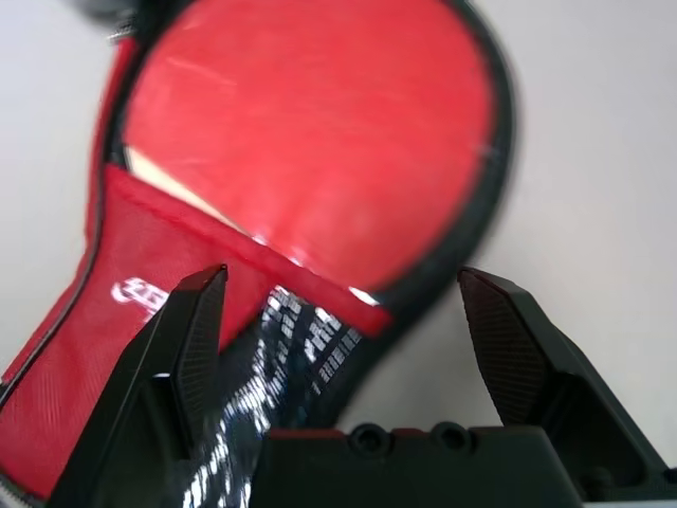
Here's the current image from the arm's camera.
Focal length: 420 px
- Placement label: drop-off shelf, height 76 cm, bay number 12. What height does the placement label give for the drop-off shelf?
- 76 cm
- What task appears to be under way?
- Possibly reaching for an item to grasp it
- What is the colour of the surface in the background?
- The background surface is light grey.
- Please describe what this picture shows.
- The picture shows a black two-fingered gripper above a red and black zippered case that appears to hold a table tennis paddle, lying on a pale surface.
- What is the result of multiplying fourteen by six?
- Fourteen multiplied by six is eighty-four.
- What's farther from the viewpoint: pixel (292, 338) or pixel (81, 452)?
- Pixel (292, 338), I'd say.
